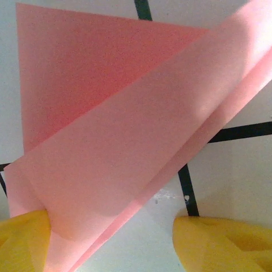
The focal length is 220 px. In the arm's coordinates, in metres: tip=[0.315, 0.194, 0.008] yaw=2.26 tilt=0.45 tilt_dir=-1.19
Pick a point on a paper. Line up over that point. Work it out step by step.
Paper: at (116, 130)
Spot straight below the gripper: (115, 220)
Offset right in the picture ≈ 0.002 m
Offset up in the picture ≈ 0.040 m
Picture right, in the arm's axes = (cos(yaw), sin(yaw)) = (cos(2.26), sin(2.26)) = (-0.636, 0.772)
Picture up, in the arm's axes = (-sin(yaw), cos(yaw)) = (-0.772, -0.636)
Move = offset right * picture right + offset up * picture up = 0.002 * (-0.636, 0.772) + 0.040 * (-0.772, -0.636) = (-0.032, -0.024) m
Goal = tip + move = (0.315, 0.194) + (-0.032, -0.024) = (0.283, 0.170) m
Length of the move = sqrt((-0.032)^2 + (-0.024)^2) = 0.040 m
Lined up already (within 0.02 m)? 0.040 >= 0.02, so no
